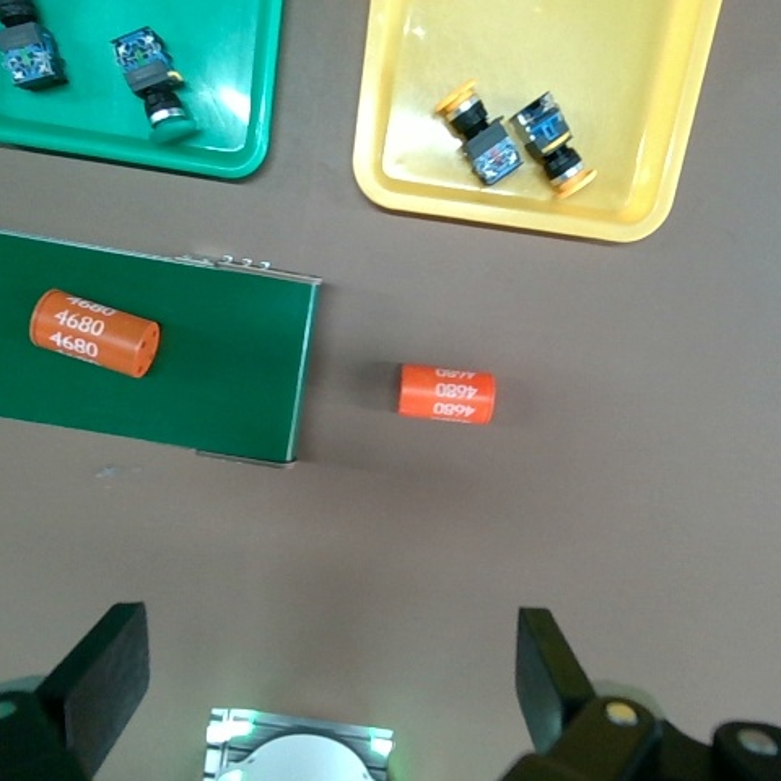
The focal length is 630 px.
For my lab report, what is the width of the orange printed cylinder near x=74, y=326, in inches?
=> 2
